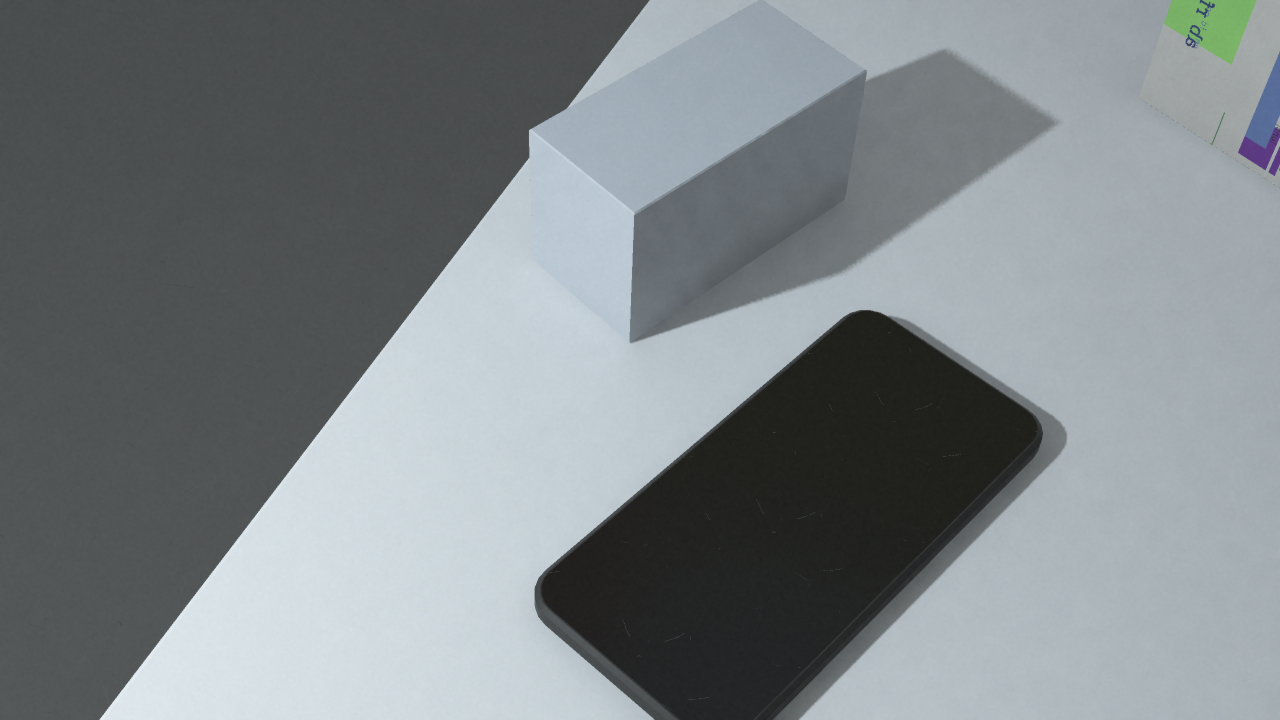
Can you see whether pixel (545,659) or pixel (1127,174) is farther from the camera?
Answer:
pixel (1127,174)
ok so pixel (867,63) and the block near (692,166), which one is further away from the camera in this shot
Answer:
pixel (867,63)
Please report the distance between the lens and pixel (256,413). (in cm)
Answer:
144.8
